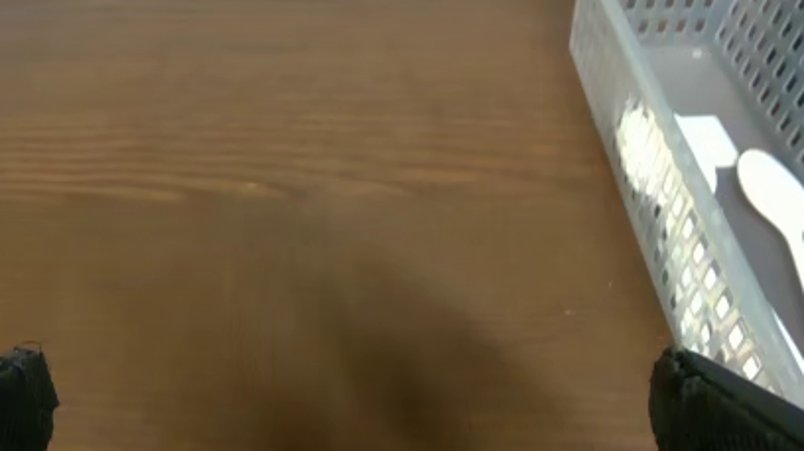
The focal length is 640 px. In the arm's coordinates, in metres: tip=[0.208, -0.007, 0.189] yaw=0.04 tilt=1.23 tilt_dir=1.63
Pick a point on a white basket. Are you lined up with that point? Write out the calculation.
White basket: pixel (605, 38)
Going straight down, the gripper lands: below the image
Gap right in the image ≈ 0.147 m
Gap up in the image ≈ 0.269 m
Image right, in the arm's axes = (cos(yaw), sin(yaw)) = (cos(0.04), sin(0.04)) = (0.999, 0.040)
Image up, in the arm's axes = (-sin(yaw), cos(yaw)) = (-0.040, 0.999)
Move = gap right × image right + gap up × image up = 0.147 × (0.999, 0.040) + 0.269 × (-0.040, 0.999) = (0.136, 0.275) m
Target = tip + move = (0.208, -0.007) + (0.136, 0.275) = (0.344, 0.268) m
Distance to move = √(0.136² + 0.275²) = 0.307 m
Lined up (within 0.02 m)? 0.307 ≥ 0.02, so no
